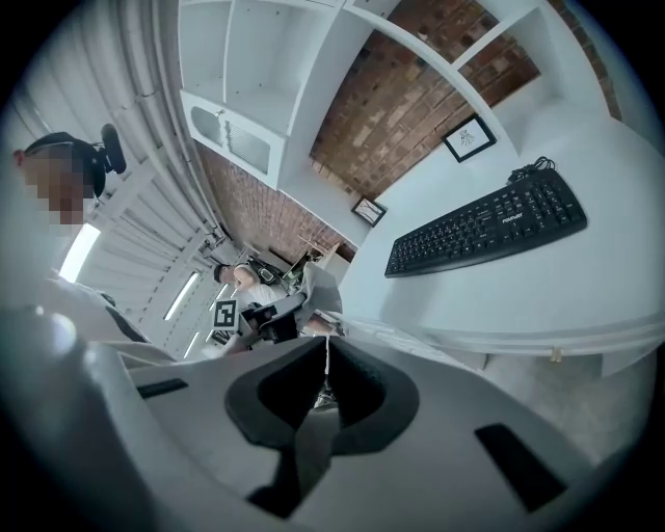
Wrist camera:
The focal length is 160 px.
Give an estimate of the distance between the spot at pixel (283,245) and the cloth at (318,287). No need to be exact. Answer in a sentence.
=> The distance of the spot at pixel (283,245) from the cloth at (318,287) is about 207 centimeters.
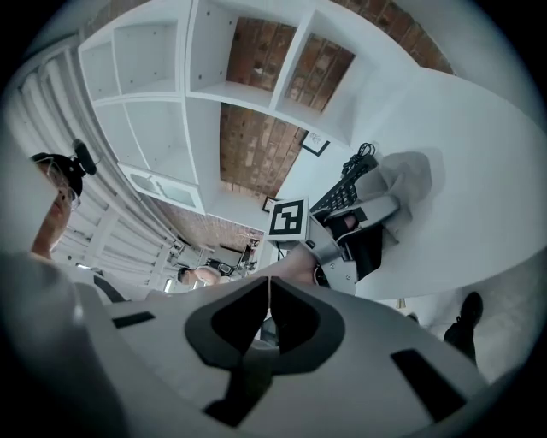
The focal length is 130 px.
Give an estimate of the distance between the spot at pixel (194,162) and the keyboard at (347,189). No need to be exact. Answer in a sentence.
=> The distance of the spot at pixel (194,162) from the keyboard at (347,189) is about 56 centimeters.
